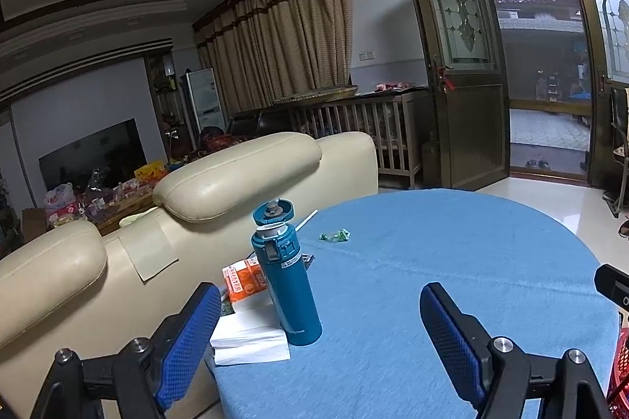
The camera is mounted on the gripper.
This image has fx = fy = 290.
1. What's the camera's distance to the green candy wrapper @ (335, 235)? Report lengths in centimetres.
approx. 75.9 centimetres
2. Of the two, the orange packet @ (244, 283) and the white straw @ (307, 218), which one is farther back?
the white straw
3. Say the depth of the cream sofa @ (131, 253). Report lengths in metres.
approx. 0.548 metres
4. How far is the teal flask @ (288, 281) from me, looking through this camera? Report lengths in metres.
approx. 0.393 metres
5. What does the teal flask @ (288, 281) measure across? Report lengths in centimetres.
approx. 6.1 centimetres
